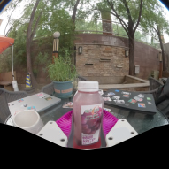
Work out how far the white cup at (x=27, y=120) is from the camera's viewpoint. 16.5cm
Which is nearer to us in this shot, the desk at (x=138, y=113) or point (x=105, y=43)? the desk at (x=138, y=113)
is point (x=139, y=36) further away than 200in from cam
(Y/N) N
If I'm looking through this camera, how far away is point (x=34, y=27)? 212.6cm
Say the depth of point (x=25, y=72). 271.6cm
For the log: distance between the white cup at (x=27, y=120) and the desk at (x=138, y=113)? 44.5cm
